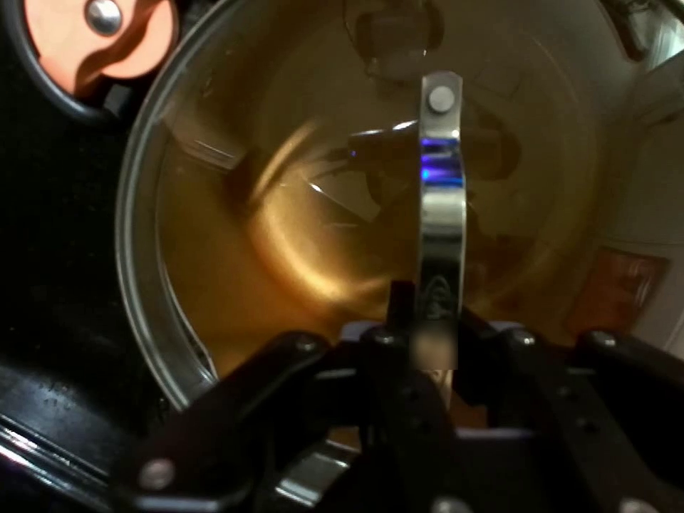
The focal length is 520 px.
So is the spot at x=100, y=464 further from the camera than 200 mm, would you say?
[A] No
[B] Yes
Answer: B
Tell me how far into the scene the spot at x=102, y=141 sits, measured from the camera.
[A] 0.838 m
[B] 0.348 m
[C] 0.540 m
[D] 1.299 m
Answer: B
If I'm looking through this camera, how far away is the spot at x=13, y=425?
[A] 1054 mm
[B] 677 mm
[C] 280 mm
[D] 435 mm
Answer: D
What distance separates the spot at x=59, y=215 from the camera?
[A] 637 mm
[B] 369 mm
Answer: B
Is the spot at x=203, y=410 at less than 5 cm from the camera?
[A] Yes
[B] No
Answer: B
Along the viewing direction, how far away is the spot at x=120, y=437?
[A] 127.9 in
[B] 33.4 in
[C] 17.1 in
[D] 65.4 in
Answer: C
